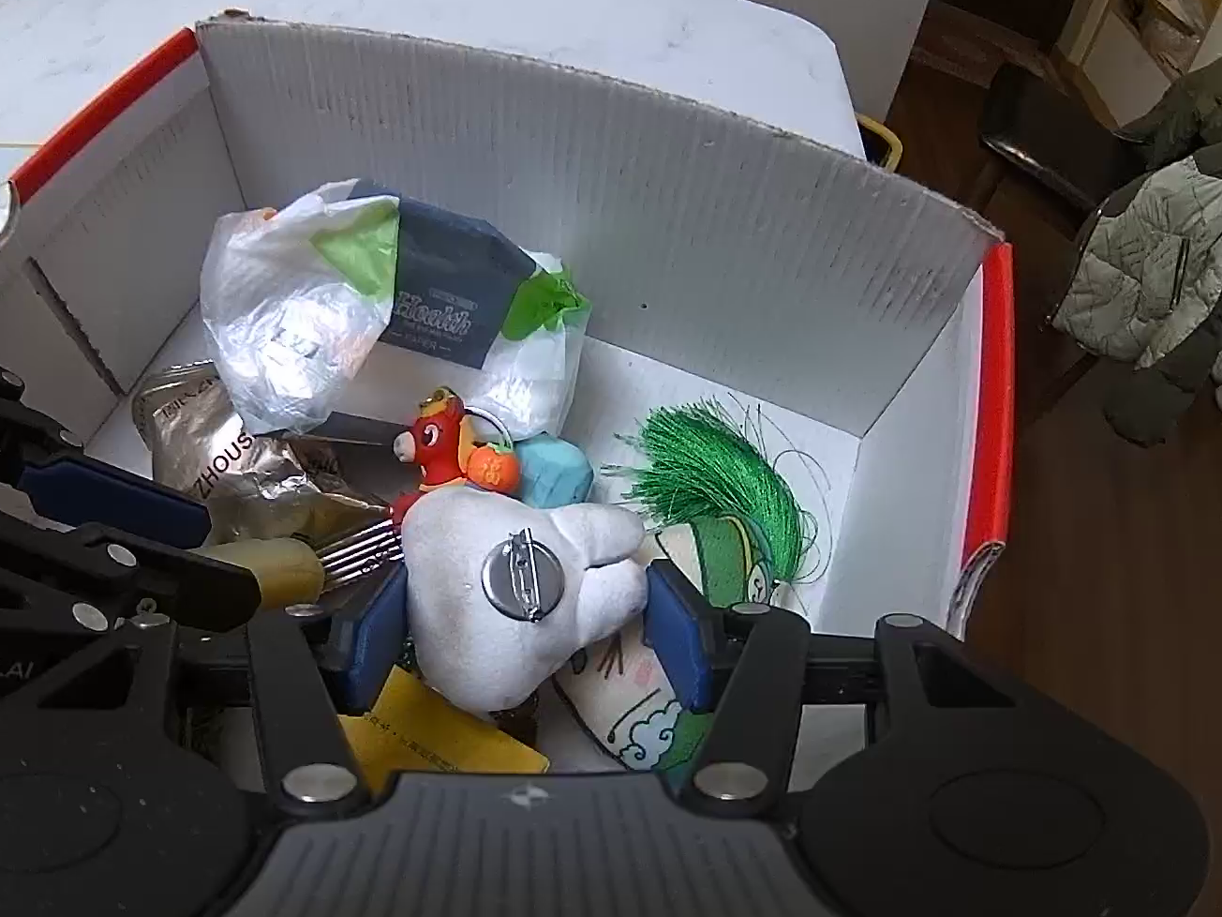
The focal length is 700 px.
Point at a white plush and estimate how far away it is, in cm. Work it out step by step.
Pixel: (523, 599)
Opposite edges: (521, 503), (529, 696)
Span in the image = sqrt((529 - 521)^2 + (696 - 503)^2) = 193 px
Real span ≈ 4.0 cm
Depth = focal length * real span / span in the image = 700 * 4.0 / 193 = 14.5 cm
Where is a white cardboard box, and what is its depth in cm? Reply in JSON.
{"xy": [627, 186], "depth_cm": 20.3}
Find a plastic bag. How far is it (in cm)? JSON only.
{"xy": [345, 327], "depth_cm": 18.3}
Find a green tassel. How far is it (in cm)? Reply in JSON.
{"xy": [710, 477], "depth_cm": 22.1}
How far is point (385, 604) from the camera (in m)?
0.122
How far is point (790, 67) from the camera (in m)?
0.383
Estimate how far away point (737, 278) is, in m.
0.212
